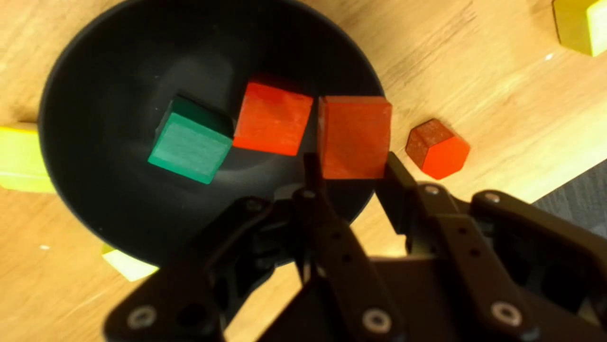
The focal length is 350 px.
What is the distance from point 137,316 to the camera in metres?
0.075

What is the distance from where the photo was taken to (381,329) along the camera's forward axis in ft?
0.213

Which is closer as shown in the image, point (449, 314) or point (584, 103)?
point (449, 314)

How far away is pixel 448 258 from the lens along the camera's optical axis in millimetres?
87

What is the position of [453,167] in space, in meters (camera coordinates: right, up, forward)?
(0.104, 0.003, 0.242)

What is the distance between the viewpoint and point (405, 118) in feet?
0.838

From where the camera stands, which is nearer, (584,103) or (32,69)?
(32,69)

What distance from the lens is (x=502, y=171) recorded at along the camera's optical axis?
0.983 feet

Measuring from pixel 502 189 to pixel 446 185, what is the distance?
0.058 meters

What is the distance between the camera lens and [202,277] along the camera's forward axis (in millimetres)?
86

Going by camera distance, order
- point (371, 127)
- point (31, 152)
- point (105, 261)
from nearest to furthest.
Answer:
point (371, 127), point (31, 152), point (105, 261)

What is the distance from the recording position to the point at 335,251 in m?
0.087

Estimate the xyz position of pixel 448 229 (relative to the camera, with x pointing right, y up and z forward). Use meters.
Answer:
(0.040, -0.015, 0.095)

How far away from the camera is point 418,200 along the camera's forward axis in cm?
11.7

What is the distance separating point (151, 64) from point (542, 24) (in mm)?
256

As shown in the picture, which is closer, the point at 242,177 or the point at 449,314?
the point at 449,314

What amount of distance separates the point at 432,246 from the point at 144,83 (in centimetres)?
17.8

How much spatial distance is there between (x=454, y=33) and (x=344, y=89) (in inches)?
3.67

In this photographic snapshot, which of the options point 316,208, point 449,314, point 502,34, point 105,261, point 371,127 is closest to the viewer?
point 449,314

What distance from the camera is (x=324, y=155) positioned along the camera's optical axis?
150mm

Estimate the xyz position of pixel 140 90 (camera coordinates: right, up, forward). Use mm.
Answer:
(-94, 47, 201)

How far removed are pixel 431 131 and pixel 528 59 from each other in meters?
0.088

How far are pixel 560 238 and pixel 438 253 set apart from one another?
36 millimetres
